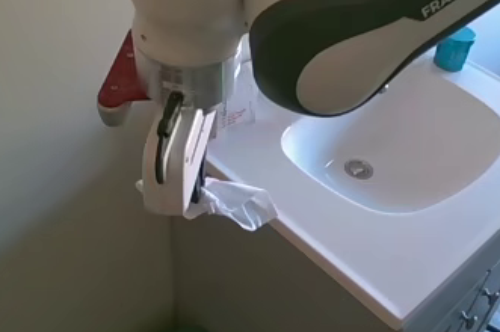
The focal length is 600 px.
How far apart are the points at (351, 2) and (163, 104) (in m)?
0.20
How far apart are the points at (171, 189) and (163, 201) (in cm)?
1.9
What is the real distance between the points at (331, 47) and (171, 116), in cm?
16.2
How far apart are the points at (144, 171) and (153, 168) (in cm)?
1.0
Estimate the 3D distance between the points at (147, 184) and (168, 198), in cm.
2.2
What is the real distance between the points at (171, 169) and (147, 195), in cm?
4.1
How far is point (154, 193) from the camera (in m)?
0.51
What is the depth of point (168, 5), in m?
0.43
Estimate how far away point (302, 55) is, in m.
0.38
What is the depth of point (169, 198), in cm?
51.3
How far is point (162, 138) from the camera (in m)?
0.47
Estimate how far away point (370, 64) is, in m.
0.40
